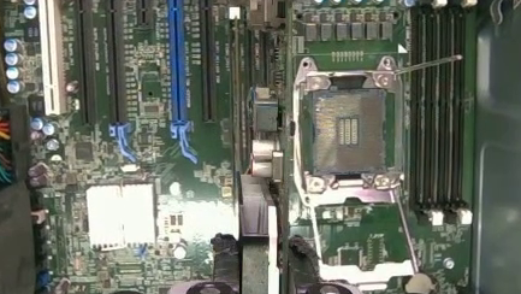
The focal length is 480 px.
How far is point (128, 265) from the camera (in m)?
0.332
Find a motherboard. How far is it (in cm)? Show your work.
Position in the image: (147, 77)
Opposite edges: (30, 114), (473, 92)
Size in pixels = √((473 − 30)² + (114 − 92)²) = 444 px
Physical size ≈ 30.4 cm
Distance = focal length × physical size ÷ size in pixels = 480 × 30.4 ÷ 444 = 32.9 cm
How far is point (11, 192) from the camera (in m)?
0.283
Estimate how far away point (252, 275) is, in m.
0.133
